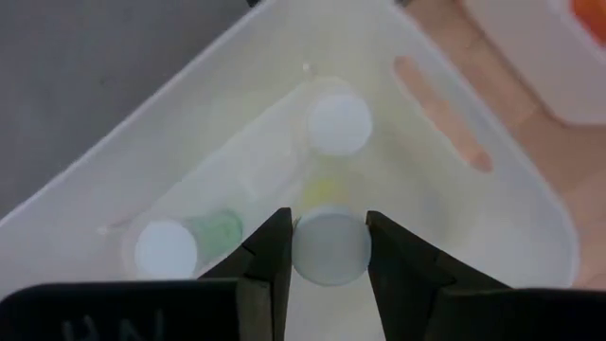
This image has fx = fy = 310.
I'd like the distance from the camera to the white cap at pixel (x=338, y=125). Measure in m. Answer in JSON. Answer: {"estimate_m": 0.12}
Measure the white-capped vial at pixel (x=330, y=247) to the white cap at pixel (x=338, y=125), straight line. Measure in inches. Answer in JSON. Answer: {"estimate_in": 2}
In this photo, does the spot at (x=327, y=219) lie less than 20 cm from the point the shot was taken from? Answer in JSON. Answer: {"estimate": true}
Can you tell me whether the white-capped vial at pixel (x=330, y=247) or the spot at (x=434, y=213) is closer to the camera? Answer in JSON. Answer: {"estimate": "white-capped vial at pixel (x=330, y=247)"}
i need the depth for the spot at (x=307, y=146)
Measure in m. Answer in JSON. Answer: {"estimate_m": 0.18}
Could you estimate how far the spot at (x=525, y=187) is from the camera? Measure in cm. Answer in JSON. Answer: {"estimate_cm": 11}
